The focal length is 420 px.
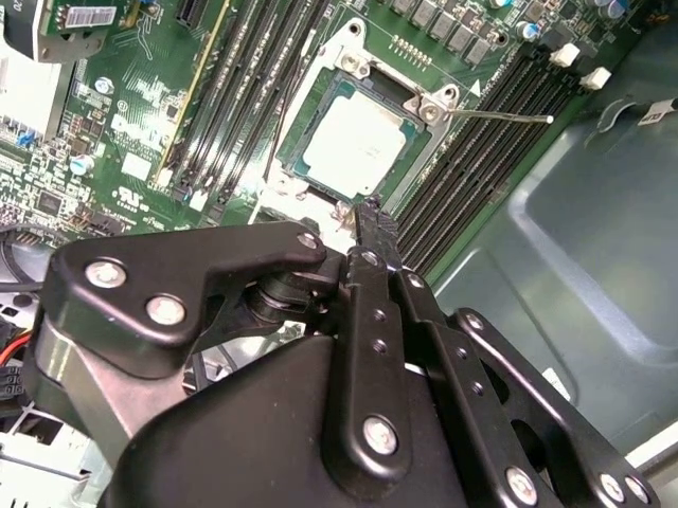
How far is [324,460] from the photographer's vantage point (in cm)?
6.4

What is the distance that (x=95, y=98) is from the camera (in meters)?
0.21

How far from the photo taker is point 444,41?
0.20 metres

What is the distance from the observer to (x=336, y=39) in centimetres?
19.4

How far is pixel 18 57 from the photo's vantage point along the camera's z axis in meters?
0.19

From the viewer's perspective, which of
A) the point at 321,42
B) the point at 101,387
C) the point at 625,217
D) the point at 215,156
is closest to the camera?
the point at 101,387

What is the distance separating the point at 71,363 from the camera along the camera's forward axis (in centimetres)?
6.9

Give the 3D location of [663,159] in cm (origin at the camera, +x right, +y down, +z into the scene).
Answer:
(12.9, -3.6, 16.4)

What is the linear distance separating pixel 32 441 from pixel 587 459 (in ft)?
0.85

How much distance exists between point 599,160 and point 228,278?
0.609 ft

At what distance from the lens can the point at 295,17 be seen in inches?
7.46

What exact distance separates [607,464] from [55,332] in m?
0.11

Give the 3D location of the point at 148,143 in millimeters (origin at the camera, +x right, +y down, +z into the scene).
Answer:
(-99, -56, 218)

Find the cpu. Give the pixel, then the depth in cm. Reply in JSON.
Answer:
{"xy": [355, 144], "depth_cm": 21.2}

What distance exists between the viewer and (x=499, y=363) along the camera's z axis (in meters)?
0.11

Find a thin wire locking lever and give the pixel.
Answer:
[502, 115]

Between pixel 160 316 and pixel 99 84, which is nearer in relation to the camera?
pixel 160 316

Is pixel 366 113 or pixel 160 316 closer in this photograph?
pixel 160 316

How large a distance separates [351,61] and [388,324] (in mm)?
145
